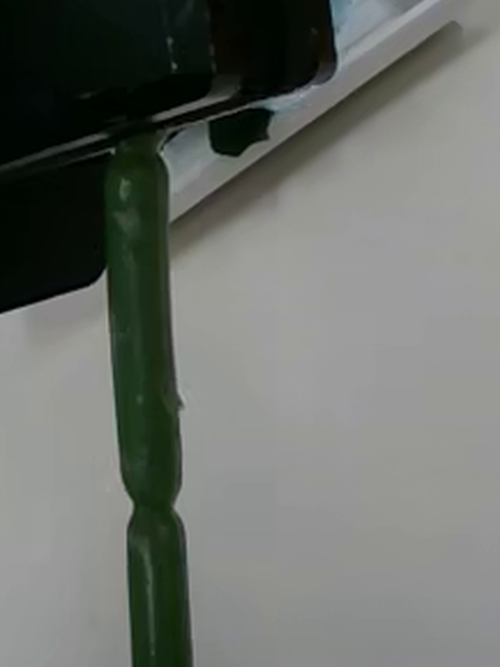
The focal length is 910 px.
Query: Tell me the distance from the camera to point (x=238, y=206).
1. 66 cm
2. 37 cm
3. 20 cm
4. 120 cm
Result: 1
Query: camera distance: point (x=95, y=594) less than point (x=51, y=483)?
1. No
2. Yes
Result: 2
Query: Determine whether point (x=445, y=261) or point (x=372, y=91) is closer to the camera.
1. point (x=445, y=261)
2. point (x=372, y=91)
Result: 1
Query: Give the 3D distance separating point (x=95, y=594) and point (x=445, y=261).
1. 97 cm
2. 27 cm
3. 14 cm
4. 51 cm
Result: 2
